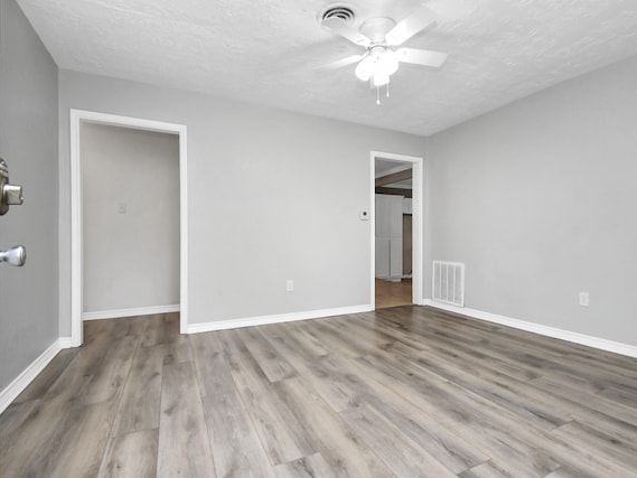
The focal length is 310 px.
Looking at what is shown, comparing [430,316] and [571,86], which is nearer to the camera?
[571,86]

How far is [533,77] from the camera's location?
2815mm

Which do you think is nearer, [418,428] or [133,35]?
[418,428]

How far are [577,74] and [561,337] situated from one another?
242 centimetres

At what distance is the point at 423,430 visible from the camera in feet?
5.14

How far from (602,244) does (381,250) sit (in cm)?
512

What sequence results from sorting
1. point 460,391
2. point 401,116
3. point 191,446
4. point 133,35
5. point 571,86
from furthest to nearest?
1. point 401,116
2. point 571,86
3. point 133,35
4. point 460,391
5. point 191,446

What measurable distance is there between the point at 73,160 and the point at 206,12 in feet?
5.92

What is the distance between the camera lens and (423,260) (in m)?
4.48

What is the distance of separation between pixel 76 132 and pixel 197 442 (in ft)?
9.24

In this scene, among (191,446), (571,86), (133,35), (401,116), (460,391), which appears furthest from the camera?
(401,116)

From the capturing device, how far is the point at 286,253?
3.65 meters

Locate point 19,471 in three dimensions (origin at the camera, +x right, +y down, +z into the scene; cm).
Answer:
(-123, 96, 135)

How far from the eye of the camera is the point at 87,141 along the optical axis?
379cm

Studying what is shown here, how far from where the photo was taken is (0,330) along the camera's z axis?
6.01 ft

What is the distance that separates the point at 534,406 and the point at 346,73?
112 inches

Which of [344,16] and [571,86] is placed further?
[571,86]

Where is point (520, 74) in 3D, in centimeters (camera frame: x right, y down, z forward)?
(181, -148, 276)

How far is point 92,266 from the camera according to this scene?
3.76m

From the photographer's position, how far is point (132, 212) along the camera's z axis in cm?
396

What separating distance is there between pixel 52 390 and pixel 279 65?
286 centimetres

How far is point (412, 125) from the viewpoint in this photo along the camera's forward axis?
408cm

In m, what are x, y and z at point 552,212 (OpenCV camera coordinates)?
(2.29, -0.26, 2.99)
